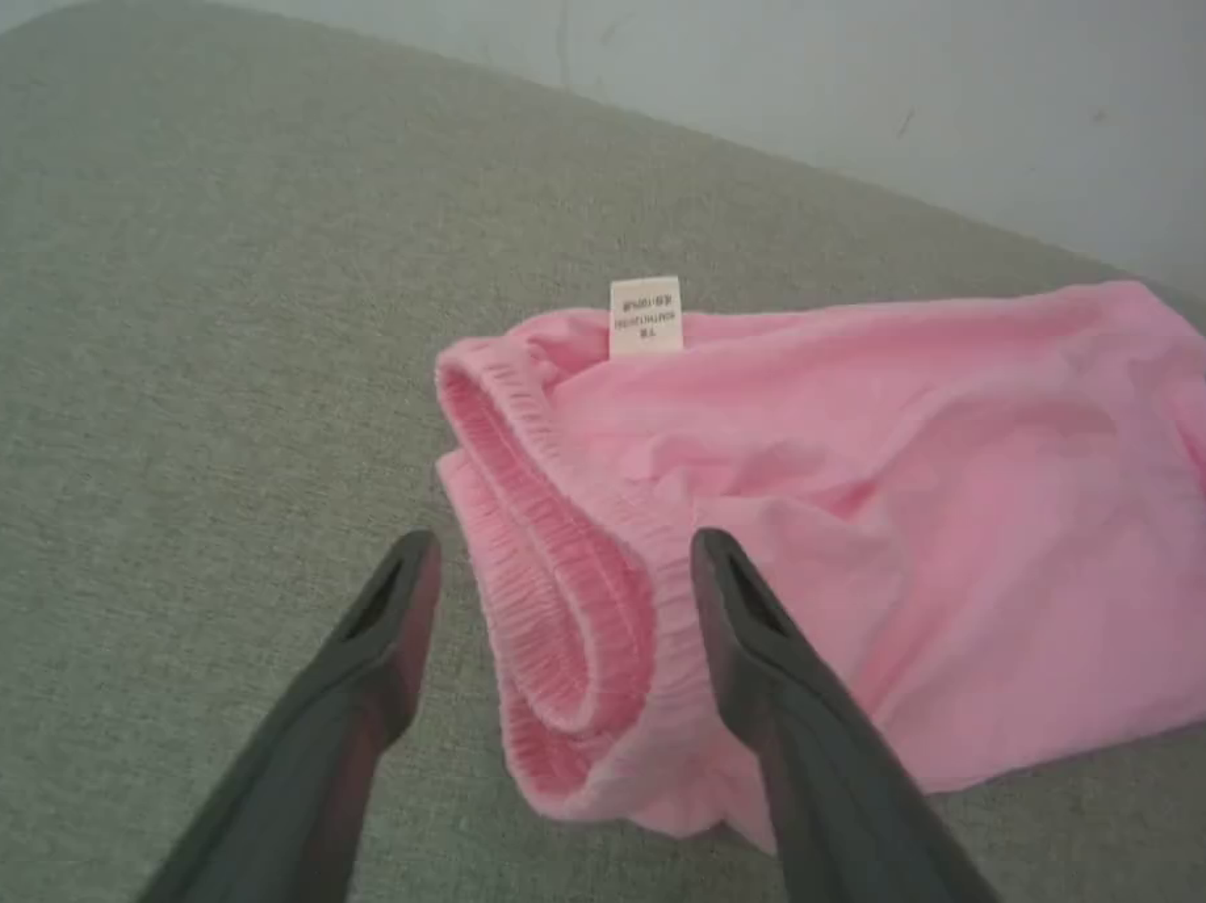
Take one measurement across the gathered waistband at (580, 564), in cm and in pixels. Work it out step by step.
Real span ~ 9.0 cm
Endpoints: (538, 389), (639, 806)
Apparent span = sqrt((639 - 538)**2 + (806 - 389)**2) = 429 px
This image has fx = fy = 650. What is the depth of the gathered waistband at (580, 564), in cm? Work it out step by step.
Distance = focal length * real span / apparent span = 650 * 9.0 / 429 = 13.6 cm
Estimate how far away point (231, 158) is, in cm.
27.0
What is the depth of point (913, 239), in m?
0.338
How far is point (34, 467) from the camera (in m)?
0.177
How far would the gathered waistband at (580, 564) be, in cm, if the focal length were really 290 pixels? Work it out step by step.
Distance = focal length * real span / apparent span = 290 * 9.0 / 429 = 6.1 cm
